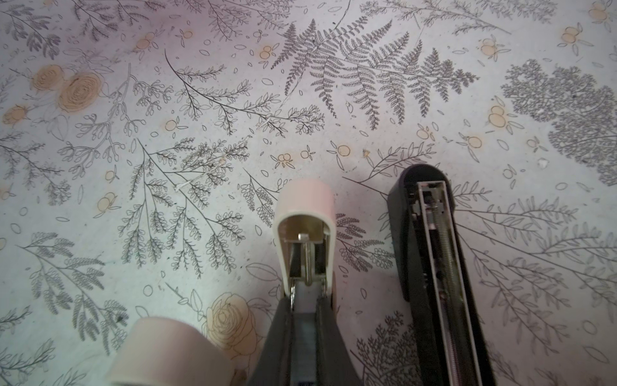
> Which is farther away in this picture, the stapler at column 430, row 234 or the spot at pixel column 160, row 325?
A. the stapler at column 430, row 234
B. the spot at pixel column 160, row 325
A.
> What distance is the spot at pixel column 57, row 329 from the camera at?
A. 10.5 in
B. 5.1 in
B.
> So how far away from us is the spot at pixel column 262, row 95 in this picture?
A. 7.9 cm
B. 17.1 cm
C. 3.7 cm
B.
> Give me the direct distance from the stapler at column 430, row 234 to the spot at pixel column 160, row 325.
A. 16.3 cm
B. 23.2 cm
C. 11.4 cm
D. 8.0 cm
C.
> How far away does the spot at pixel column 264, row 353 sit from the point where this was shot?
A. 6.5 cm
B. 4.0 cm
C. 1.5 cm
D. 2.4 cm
A.
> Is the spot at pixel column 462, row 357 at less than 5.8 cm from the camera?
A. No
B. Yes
A.
